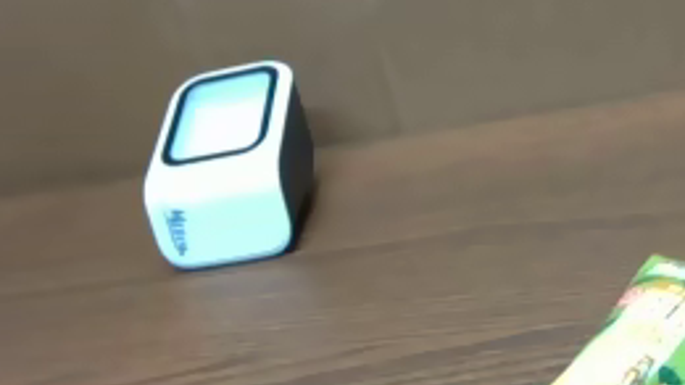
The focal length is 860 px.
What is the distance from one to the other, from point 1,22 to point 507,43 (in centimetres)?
40.6

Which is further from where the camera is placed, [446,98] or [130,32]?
[130,32]

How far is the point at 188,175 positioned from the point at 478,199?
0.585ft

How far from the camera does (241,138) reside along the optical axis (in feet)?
1.781

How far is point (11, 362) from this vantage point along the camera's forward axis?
522mm

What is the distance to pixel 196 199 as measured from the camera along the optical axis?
1.739ft

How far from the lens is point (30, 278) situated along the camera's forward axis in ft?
2.029

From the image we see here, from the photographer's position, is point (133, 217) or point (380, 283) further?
point (133, 217)

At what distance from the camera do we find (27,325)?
0.557 metres

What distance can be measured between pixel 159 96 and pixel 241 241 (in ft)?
0.705

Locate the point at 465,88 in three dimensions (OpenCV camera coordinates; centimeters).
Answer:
(9.2, -7.7, 62.5)

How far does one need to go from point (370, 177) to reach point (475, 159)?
76 mm

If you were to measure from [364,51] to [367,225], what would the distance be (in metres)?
0.155

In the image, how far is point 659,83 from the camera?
1.905 feet

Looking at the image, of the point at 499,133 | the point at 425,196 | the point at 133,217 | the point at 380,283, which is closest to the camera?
the point at 380,283

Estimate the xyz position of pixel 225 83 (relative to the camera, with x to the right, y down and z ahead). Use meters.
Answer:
(-0.077, -0.075, 0.589)

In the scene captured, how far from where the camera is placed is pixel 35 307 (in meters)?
0.575

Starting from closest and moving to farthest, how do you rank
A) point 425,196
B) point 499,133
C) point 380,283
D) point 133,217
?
point 380,283, point 425,196, point 499,133, point 133,217

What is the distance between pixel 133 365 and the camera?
1.576ft

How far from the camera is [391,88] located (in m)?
0.642

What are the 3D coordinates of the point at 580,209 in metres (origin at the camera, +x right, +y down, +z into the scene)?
(0.138, 0.010, 0.482)

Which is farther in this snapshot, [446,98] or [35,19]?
[35,19]

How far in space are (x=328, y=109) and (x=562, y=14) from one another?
195mm
